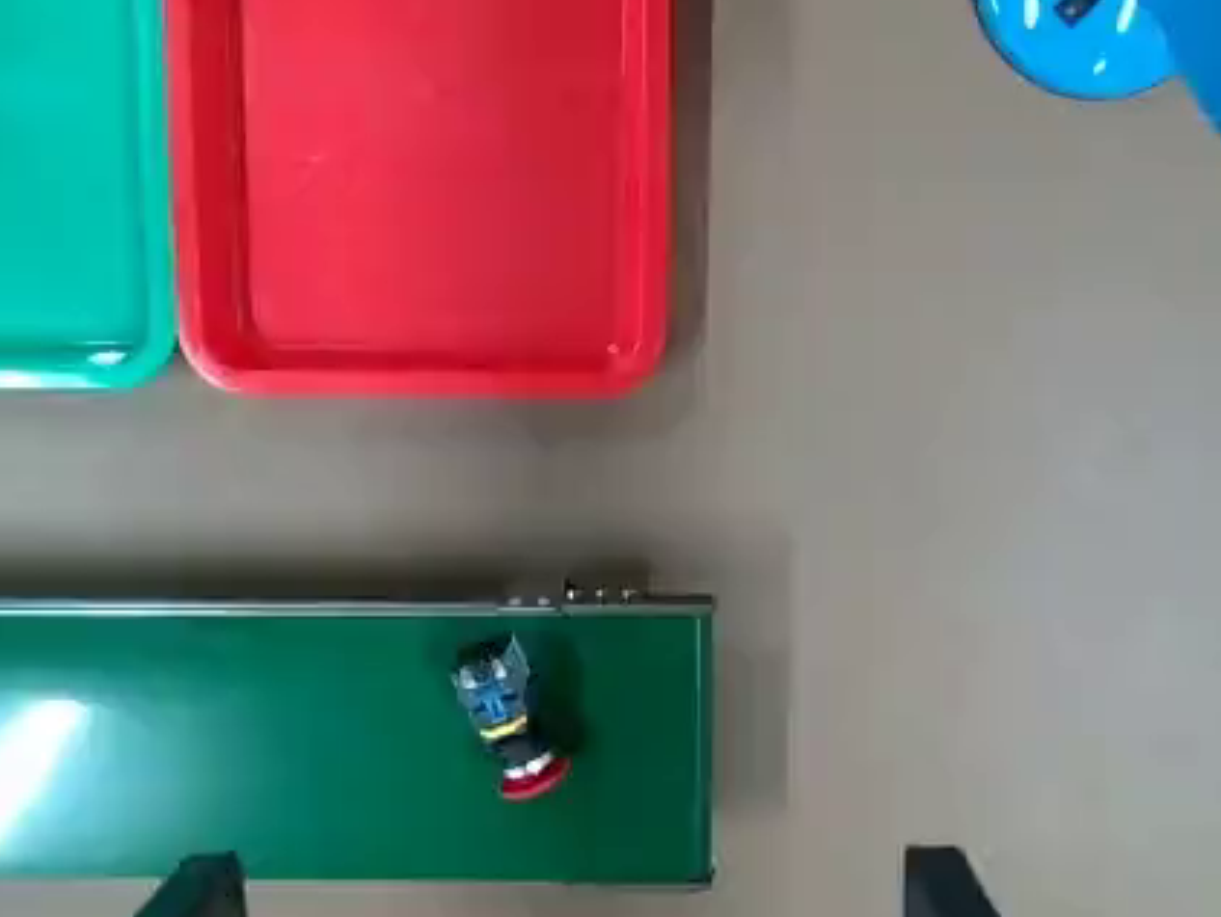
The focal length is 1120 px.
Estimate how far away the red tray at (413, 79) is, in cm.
58.5
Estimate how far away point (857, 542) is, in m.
0.648
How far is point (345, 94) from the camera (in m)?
0.610
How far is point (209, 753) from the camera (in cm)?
59.6
